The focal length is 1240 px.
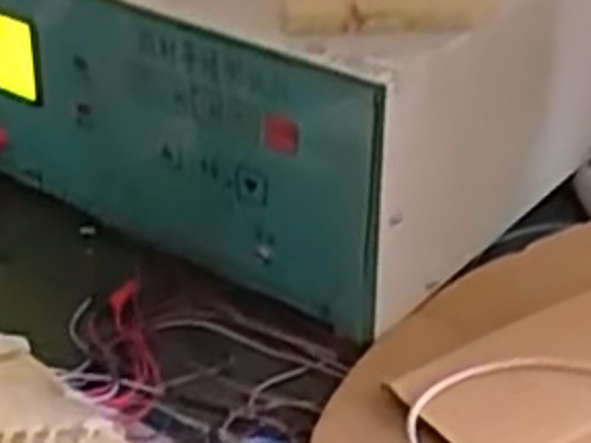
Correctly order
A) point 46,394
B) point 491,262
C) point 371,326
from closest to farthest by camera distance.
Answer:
point 46,394 → point 371,326 → point 491,262

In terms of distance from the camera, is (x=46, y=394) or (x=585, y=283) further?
(x=585, y=283)

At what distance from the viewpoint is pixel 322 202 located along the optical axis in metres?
0.51

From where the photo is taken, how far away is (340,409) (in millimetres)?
480

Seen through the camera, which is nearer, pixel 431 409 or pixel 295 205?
pixel 431 409

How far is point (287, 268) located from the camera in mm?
538

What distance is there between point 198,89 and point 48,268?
0.424ft

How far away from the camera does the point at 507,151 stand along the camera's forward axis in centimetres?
55.9

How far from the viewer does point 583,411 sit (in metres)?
0.47

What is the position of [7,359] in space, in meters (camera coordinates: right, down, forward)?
(-0.115, 0.055, 0.488)

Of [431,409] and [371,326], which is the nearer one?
[431,409]

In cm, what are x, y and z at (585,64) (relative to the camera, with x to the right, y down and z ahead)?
(13.4, -7.3, 59.9)

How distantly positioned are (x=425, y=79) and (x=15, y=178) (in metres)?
0.24

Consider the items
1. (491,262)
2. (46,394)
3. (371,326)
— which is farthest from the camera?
(491,262)

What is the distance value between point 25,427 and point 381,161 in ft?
0.55

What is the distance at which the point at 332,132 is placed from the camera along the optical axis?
0.50 metres

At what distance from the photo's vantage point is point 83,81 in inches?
21.70

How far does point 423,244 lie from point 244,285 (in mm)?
83

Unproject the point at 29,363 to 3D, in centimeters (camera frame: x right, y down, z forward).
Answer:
(-10.5, 5.6, 48.4)

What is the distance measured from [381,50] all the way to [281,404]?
5.78 inches

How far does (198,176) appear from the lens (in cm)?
55.1

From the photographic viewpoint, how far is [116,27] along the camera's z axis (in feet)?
1.75
